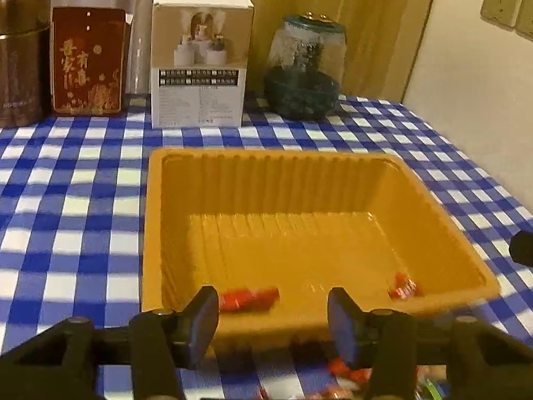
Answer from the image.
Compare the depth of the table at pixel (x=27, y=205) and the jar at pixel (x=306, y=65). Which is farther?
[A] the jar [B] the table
A
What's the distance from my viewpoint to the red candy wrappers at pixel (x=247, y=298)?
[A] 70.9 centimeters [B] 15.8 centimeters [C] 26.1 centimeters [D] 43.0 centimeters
C
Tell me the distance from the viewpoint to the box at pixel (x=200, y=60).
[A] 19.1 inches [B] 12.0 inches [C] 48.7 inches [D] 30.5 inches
A
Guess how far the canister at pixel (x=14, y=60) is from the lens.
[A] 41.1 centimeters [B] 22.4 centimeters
A
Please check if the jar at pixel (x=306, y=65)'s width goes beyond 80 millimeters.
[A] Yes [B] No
A
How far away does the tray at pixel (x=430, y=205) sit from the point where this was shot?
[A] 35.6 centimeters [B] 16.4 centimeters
A
